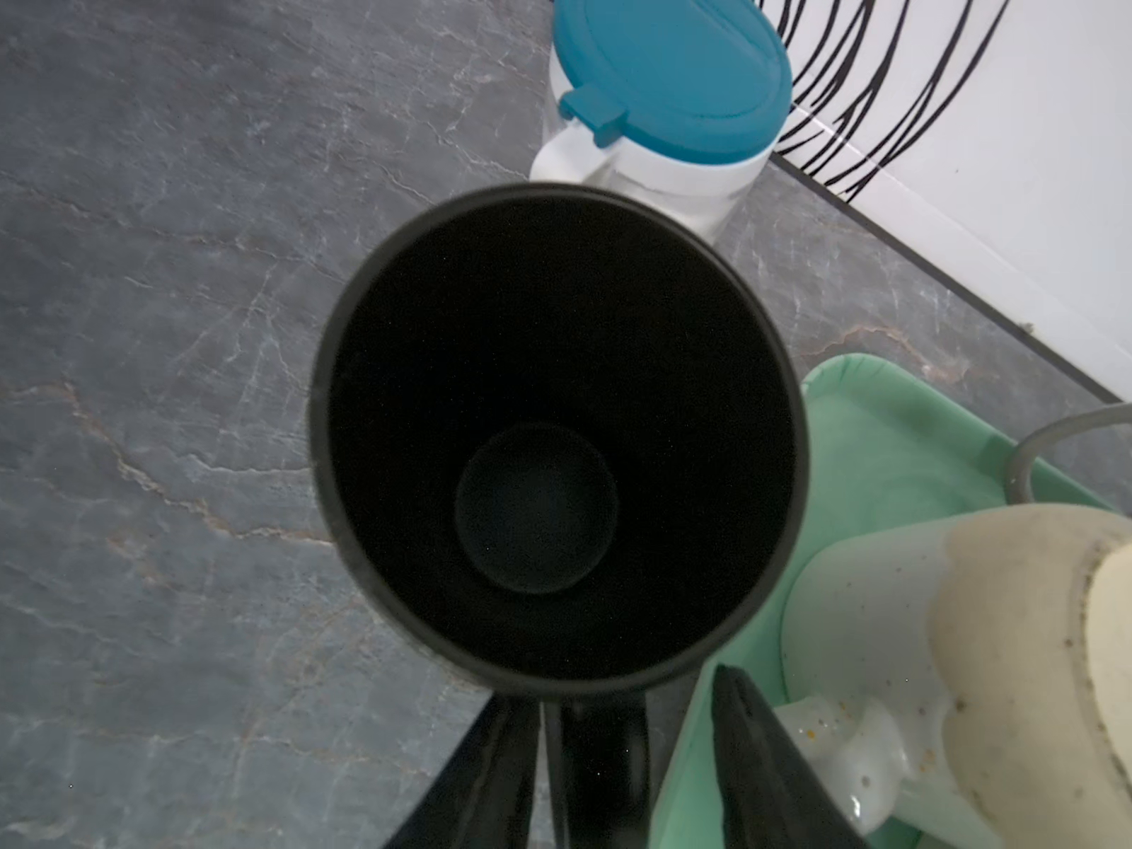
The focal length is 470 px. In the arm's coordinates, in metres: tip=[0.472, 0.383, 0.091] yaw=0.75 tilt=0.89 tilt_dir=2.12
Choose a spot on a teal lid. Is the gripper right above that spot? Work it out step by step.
Teal lid: at (666, 80)
Spot straight below the gripper: (619, 693)
Error right in the picture ≈ 0.013 m
Error up in the picture ≈ 0.160 m
Picture right, in the arm's axes = (cos(yaw), sin(yaw)) = (cos(0.75), sin(0.75)) = (0.732, 0.682)
Picture up, in the arm's axes = (-sin(yaw), cos(yaw)) = (-0.682, 0.732)
Move = error right × picture right + error up × picture up = 0.013 × (0.732, 0.682) + 0.160 × (-0.682, 0.732) = (-0.100, 0.126) m
New position = tip + move = (0.472, 0.383) + (-0.100, 0.126) = (0.372, 0.509) m
Distance to move = √((-0.100)² + 0.126²) = 0.161 m
Lined up (within 0.02 m)? 0.161 ≥ 0.02, so no
